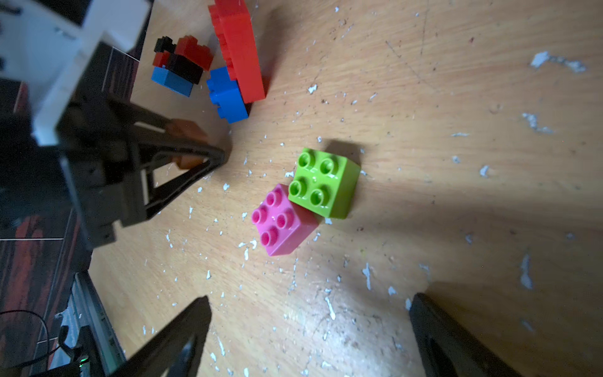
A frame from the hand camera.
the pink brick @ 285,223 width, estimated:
3 centimetres.
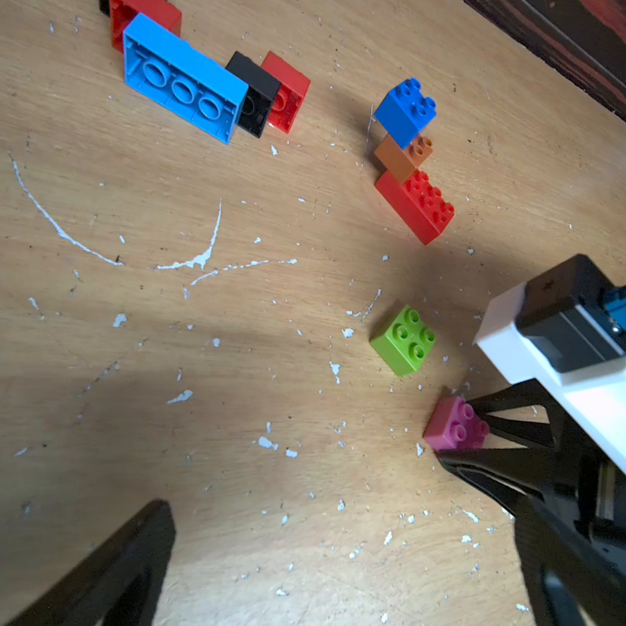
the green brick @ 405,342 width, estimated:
4 centimetres.
